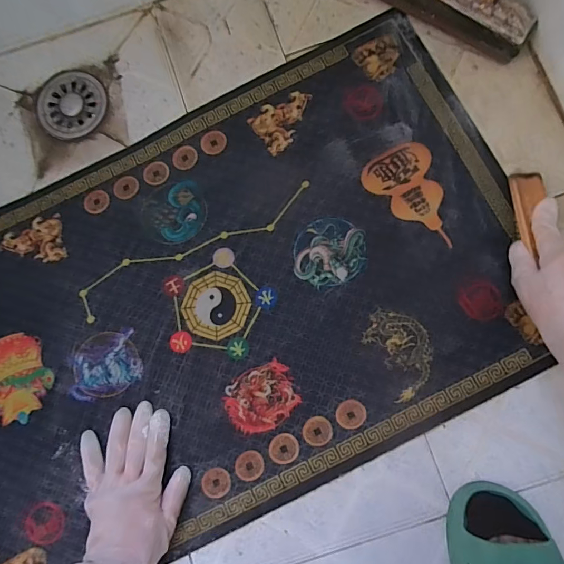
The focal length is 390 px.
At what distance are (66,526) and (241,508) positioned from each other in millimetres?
213

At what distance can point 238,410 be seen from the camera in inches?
18.61

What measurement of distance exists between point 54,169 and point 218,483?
0.472 m

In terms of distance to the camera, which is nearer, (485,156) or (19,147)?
(485,156)

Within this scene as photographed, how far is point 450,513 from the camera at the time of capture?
1.423 ft

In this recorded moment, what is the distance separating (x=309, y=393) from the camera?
1.539ft

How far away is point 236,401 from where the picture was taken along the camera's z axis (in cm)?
47.4

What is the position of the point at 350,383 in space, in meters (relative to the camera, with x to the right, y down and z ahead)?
(0.082, 0.122, 0.469)

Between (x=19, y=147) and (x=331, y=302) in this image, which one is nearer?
(x=331, y=302)

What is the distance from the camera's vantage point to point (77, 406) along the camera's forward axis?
1.593 feet

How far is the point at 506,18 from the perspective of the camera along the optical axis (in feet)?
1.557

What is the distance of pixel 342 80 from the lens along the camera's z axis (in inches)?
20.52

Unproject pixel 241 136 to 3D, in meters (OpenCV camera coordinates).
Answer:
(-0.054, -0.194, 0.523)

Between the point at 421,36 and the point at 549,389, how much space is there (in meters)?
0.476

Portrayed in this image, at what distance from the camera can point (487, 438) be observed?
1.482ft

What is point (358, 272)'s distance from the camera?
48.7cm

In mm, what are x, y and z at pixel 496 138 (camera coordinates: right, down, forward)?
(273, -182, 499)

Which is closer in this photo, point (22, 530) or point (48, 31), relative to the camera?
point (22, 530)

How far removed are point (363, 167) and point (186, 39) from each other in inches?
12.29

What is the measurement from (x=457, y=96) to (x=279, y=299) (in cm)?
35.0

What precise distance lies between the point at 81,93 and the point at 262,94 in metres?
0.265
